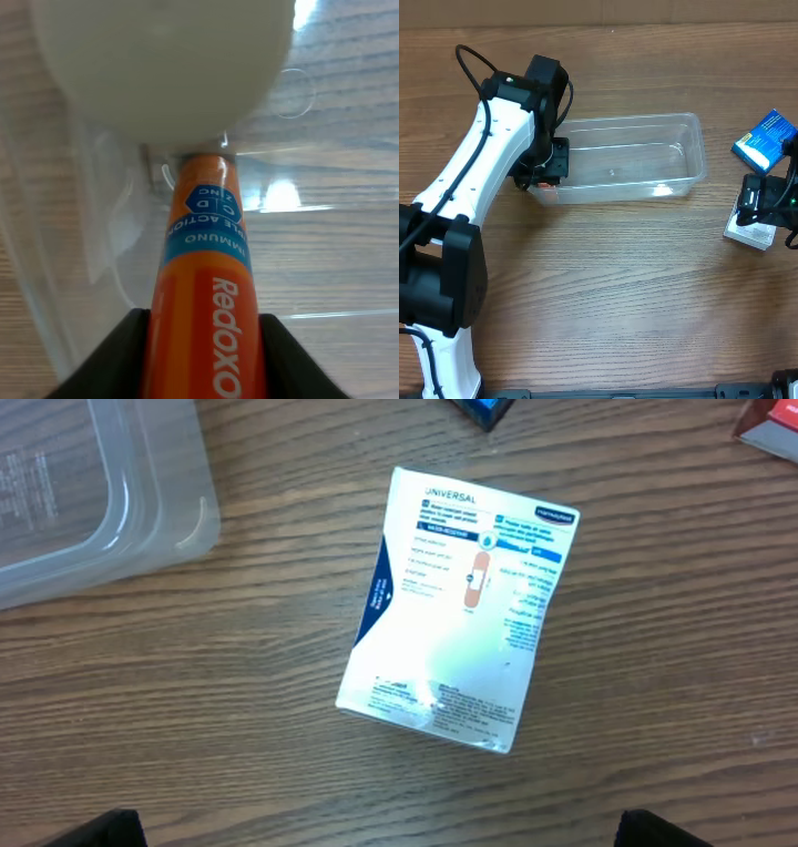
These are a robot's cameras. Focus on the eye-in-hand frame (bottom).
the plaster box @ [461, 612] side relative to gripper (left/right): right
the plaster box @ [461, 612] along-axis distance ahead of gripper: 5 in
